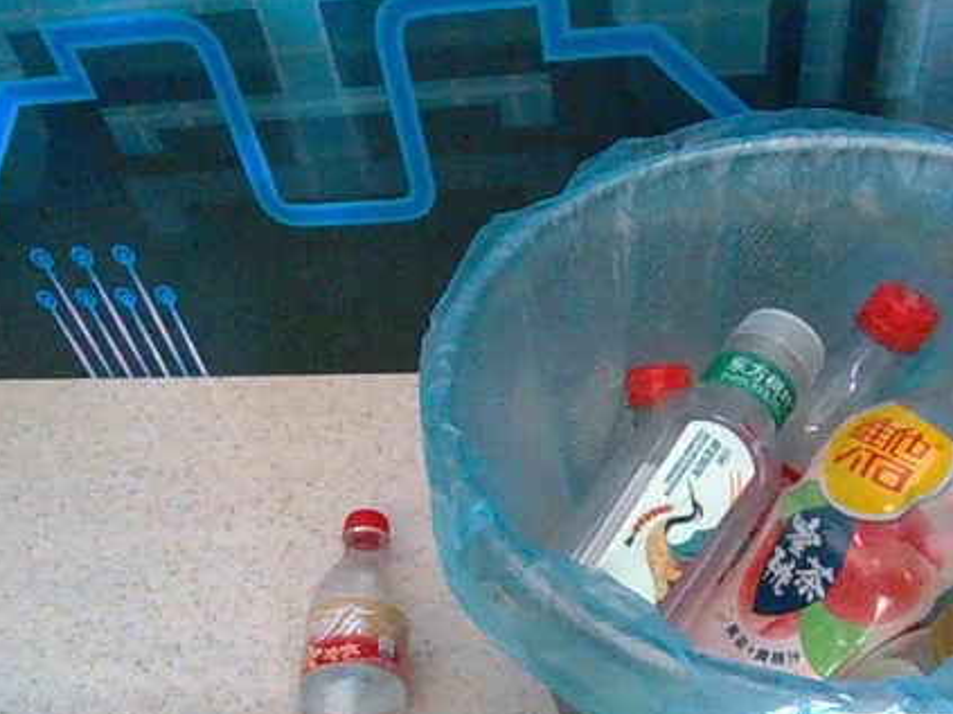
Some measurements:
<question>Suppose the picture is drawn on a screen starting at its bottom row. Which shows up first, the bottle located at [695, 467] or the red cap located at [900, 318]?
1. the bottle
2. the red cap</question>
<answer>1. the bottle</answer>
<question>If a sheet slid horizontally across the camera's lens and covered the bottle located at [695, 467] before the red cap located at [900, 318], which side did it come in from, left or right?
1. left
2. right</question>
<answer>1. left</answer>
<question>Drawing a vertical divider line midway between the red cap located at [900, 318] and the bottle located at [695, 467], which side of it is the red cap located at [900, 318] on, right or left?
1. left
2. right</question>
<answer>2. right</answer>
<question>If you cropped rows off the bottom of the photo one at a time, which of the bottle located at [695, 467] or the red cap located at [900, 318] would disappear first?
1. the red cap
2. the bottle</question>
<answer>2. the bottle</answer>
